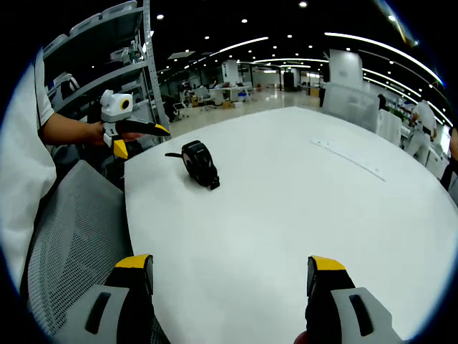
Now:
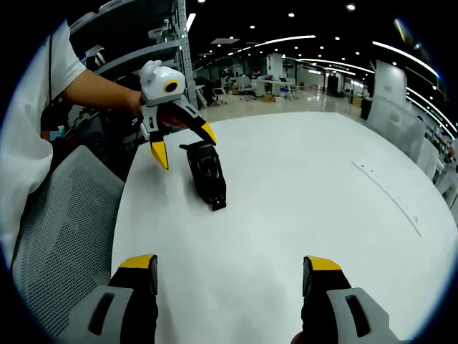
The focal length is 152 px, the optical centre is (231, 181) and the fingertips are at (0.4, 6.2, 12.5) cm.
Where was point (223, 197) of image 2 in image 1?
[217, 179]
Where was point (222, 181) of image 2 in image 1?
[213, 168]
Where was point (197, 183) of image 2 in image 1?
[193, 175]
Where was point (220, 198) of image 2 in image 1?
[214, 180]
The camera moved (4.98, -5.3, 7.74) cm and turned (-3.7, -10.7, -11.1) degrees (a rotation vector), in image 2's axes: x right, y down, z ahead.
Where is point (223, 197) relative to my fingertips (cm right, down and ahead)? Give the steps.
Match in image 1: (217, 179)
Lens distortion: small
With the camera's turn undone = (217, 179) rotated by (3.7, 10.7, 11.1) degrees = (247, 169)
Disparity in y = 169 − 197 = -28 px
Pixels from centre = 169 − 181 = -12 px
Depth = (focal length × move down − pixels from centre × move ahead) ÷ disparity = (152 × (-5.3) − (-12) × 7.74) ÷ (-28) = (-805.6 − (-92.88)) ÷ (-28) = -712.72 ÷ (-28) = 25.5 cm
Right of the camera = (x − centre x) × depth ÷ focal length = (223 − 231) × 25.5 ÷ 152 = -1.3 cm
Down from the camera = (y − centre y) × depth ÷ focal length = (197 − 181) × 25.5 ÷ 152 = 2.7 cm
From the fingertips = (right, down, depth) − fingertips = (-1.3, 2.7, 25.5) − (0.4, 6.2, 12.5) = (-1.7, -3.5, 13.0) cm
Would closing now pinch that exact spot? no
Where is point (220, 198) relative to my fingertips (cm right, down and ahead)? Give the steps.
Match in image 1: (214, 180)
Lens distortion: small
With the camera's turn undone = (214, 180) rotated by (3.7, 10.7, 11.1) degrees = (244, 170)
Disparity in y = 170 − 198 = -28 px
Pixels from centre = 170 − 181 = -11 px
Depth = (focal length × move down − pixels from centre × move ahead) ÷ disparity = (152 × (-5.3) − (-11) × 7.74) ÷ (-28) = (-805.6 − (-85.14)) ÷ (-28) = -720.46 ÷ (-28) = 25.7 cm
Right of the camera ≈ -2.0 cm
Down from the camera ≈ 2.8 cm
From the fingertips = (right, down, depth) − fingertips = (-2.0, 2.8, 25.7) − (0.4, 6.2, 12.5) = (-2.4, -3.4, 13.2) cm
Would closing now pinch that exact spot? no
